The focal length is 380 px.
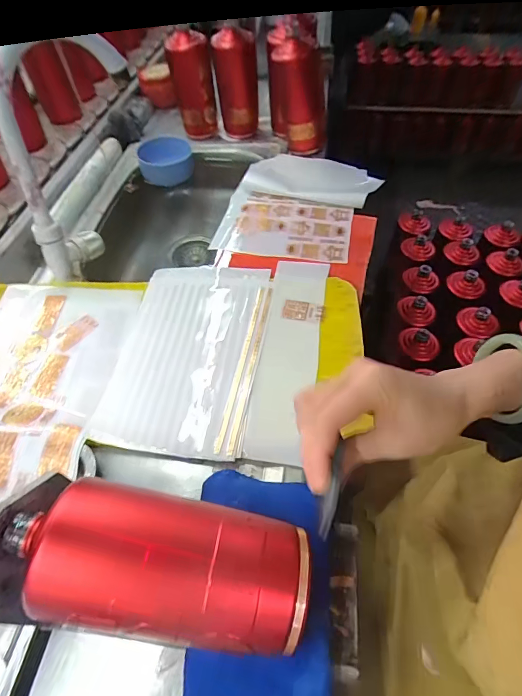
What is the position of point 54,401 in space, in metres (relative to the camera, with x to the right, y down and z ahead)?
(-0.238, 0.062, 0.439)

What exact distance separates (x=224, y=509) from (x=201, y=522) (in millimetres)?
19

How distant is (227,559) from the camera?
24.5cm

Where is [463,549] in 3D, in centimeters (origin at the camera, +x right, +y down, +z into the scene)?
(15.7, 15.6, 29.6)

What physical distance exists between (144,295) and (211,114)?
518 millimetres

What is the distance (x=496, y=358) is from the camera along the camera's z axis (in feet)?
1.066

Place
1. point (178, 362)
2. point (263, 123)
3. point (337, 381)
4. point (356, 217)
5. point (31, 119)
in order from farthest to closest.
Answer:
point (263, 123)
point (31, 119)
point (356, 217)
point (178, 362)
point (337, 381)

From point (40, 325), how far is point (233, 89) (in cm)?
61.3

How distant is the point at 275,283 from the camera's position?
1.716 feet

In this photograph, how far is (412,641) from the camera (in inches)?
12.65

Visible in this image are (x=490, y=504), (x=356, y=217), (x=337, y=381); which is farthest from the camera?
(x=356, y=217)

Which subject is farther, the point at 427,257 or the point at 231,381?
the point at 427,257

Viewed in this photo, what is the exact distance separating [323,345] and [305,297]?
8.1cm

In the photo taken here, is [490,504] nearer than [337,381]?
No

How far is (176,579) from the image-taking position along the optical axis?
234mm

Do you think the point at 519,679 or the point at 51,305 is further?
the point at 51,305

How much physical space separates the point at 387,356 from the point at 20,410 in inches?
35.04

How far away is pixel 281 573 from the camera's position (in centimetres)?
24.7

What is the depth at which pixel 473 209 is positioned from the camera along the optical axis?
6.266 ft

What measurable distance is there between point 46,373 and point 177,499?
295 mm

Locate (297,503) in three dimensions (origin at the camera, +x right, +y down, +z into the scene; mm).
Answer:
(30, 129, 316)

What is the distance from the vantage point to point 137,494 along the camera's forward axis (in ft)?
0.885

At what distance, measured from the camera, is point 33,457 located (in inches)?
15.48
